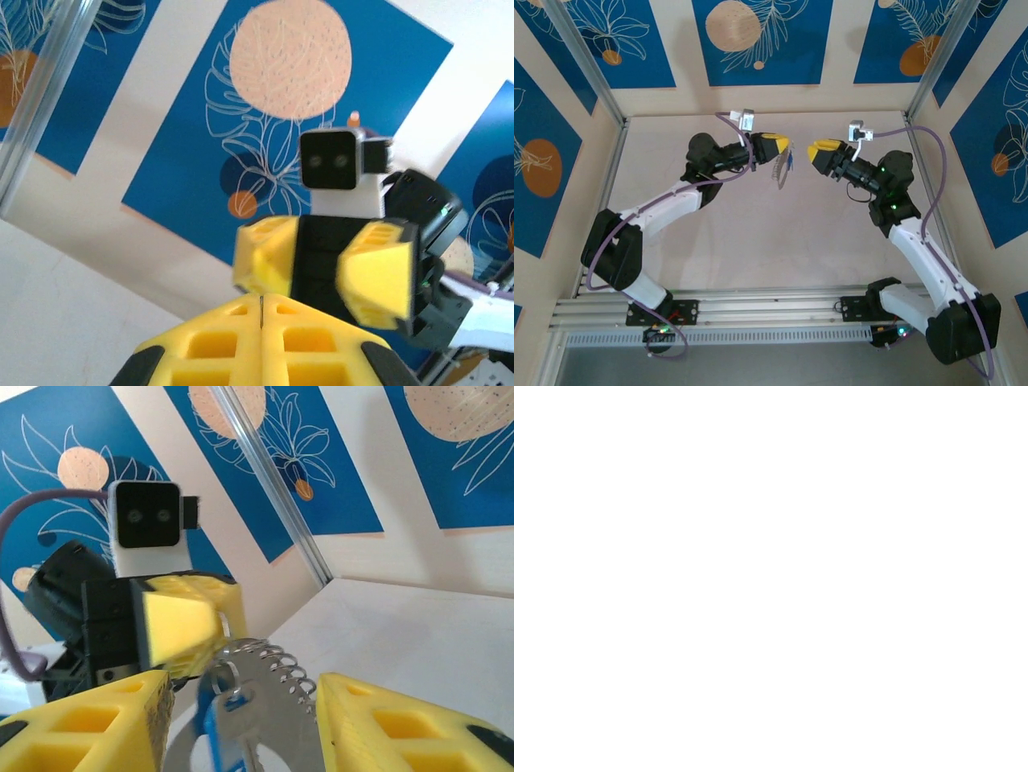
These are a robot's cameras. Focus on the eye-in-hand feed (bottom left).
How much do the fingers need to go left or right to get in line with the key at (217, 738)? Reply in plain English.
Lining my fingers up with the key at (217, 738) takes a sideways move of 1.0 cm to the left.

What's the distance to the key at (217, 738) from the camera position? Reply in plain English.
The camera is separated from the key at (217, 738) by 12.9 cm.

